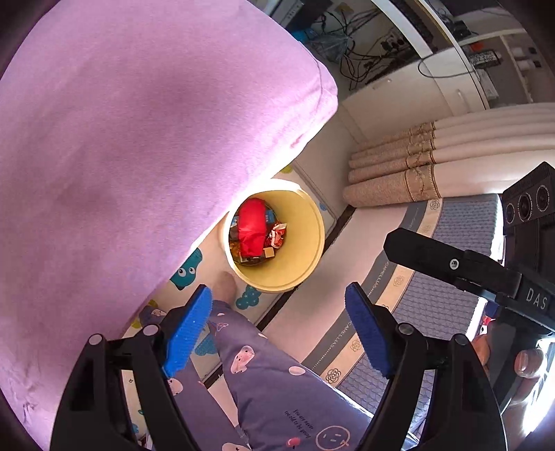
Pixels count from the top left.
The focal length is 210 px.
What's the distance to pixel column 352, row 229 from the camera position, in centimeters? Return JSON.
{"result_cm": 84.1}

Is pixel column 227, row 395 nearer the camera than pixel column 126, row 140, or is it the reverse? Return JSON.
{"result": "pixel column 126, row 140"}

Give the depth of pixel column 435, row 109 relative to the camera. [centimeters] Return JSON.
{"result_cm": 53.2}

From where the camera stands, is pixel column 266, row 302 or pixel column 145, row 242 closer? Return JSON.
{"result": "pixel column 145, row 242"}

